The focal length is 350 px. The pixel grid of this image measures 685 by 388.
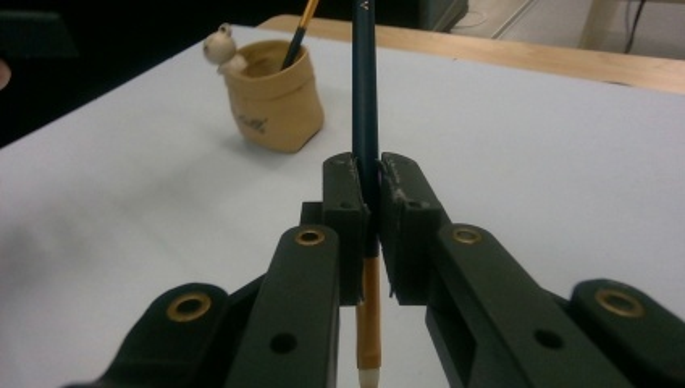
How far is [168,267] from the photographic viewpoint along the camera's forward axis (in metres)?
0.26

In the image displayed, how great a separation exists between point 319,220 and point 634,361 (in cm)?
6.2

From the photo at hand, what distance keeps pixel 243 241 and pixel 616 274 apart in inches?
9.30

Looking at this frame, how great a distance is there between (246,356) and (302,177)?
10.06 inches

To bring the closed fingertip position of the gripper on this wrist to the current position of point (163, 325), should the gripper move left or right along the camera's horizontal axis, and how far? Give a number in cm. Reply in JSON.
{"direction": "left", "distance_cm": 3.6}

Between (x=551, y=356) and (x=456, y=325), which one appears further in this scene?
(x=456, y=325)

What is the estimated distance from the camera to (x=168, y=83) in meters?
0.48

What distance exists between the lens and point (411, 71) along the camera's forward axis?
388mm

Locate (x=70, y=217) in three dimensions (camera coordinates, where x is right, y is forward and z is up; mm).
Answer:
(-246, 315, -21)

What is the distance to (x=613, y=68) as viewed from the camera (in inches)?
14.22

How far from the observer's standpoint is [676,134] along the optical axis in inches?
10.21

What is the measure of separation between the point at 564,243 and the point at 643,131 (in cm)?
13.3

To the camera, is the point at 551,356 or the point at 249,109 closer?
the point at 551,356

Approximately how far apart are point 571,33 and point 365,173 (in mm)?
2168

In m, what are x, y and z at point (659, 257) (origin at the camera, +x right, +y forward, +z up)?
(0.180, 0.198, -0.036)

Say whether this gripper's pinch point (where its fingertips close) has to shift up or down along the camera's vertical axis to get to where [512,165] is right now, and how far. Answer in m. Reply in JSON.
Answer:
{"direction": "up", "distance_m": 0.028}

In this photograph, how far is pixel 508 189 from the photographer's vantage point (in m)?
0.25

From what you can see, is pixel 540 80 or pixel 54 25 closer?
pixel 54 25

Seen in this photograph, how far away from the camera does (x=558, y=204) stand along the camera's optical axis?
0.772ft

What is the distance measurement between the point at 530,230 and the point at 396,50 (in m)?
0.29

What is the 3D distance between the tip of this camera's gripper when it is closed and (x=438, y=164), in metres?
0.18

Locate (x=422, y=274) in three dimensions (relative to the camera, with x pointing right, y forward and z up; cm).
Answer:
(1.8, 8.0, -1.8)

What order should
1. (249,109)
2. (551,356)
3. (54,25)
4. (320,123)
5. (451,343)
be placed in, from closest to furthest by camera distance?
(551,356), (451,343), (54,25), (249,109), (320,123)

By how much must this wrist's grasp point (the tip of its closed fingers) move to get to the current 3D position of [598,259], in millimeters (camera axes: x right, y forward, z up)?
(141, 92, -32)

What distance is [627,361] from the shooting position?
0.05m

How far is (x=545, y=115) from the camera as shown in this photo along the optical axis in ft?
0.98

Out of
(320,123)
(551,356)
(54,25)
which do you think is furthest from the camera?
(320,123)
